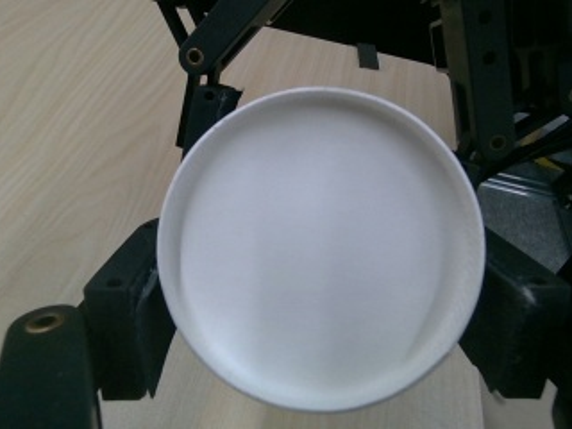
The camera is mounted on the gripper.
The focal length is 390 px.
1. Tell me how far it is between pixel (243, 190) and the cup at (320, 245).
18 millimeters
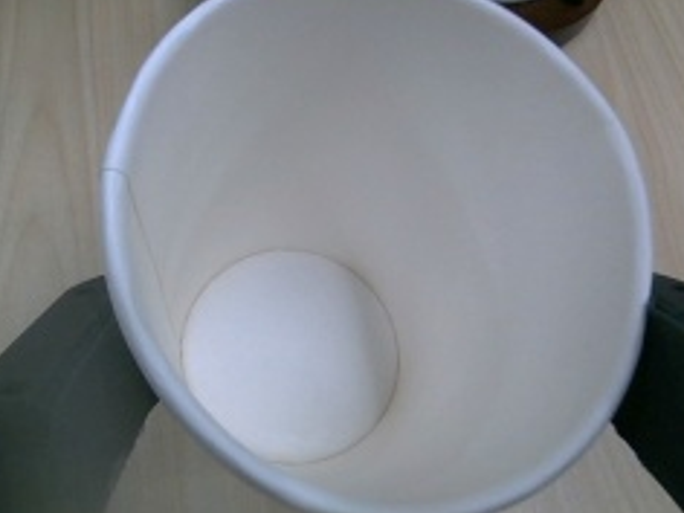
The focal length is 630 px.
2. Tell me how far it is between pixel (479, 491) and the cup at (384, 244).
85 millimeters
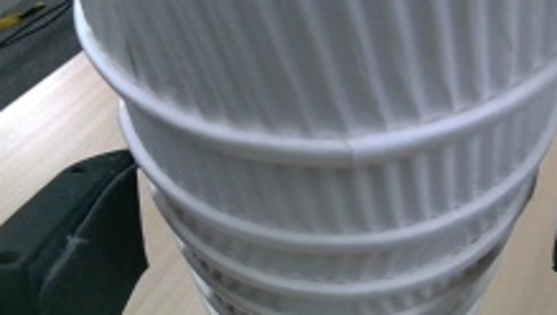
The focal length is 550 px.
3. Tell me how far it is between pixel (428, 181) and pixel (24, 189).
418 millimeters
